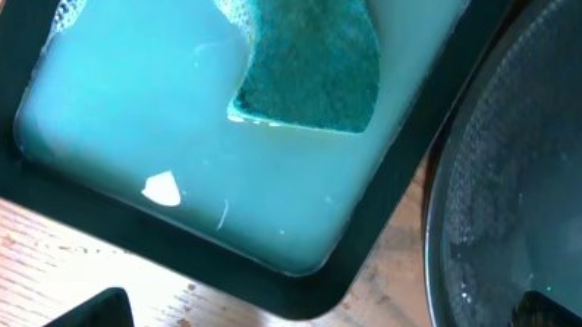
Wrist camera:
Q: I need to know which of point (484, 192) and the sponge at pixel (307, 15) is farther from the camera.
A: point (484, 192)
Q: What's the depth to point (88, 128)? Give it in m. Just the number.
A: 0.243
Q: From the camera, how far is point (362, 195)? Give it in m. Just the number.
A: 0.254
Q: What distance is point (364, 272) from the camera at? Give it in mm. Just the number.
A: 272
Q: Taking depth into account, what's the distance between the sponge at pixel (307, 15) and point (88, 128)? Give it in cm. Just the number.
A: 12.2
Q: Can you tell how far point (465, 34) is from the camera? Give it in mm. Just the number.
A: 230
